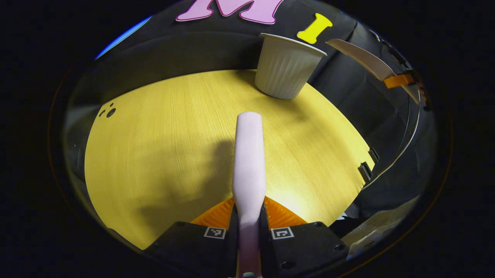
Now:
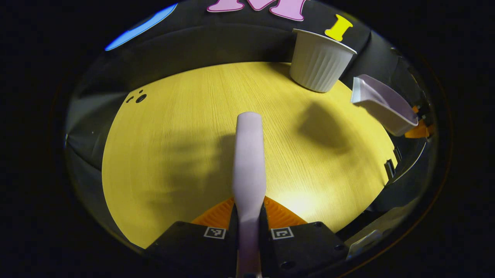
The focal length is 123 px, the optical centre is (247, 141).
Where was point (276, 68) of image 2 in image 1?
[241, 76]
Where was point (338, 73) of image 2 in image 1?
[304, 78]
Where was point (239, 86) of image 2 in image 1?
[200, 98]
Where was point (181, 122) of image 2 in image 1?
[145, 138]
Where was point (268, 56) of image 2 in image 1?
[234, 64]
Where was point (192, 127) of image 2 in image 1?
[155, 144]
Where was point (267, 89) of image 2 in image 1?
[228, 100]
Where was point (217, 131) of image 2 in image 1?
[176, 147]
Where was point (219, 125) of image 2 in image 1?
[178, 141]
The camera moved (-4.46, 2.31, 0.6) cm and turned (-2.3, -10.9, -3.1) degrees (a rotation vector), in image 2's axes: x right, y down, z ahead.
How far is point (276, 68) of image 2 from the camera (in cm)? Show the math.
In image 1: (241, 76)
Lens distortion: too large to triangulate
Depth by eye ≈ 44.8 cm
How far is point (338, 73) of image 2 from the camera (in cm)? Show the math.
In image 1: (304, 78)
Lens distortion: too large to triangulate
Depth by eye ≈ 27.9 cm
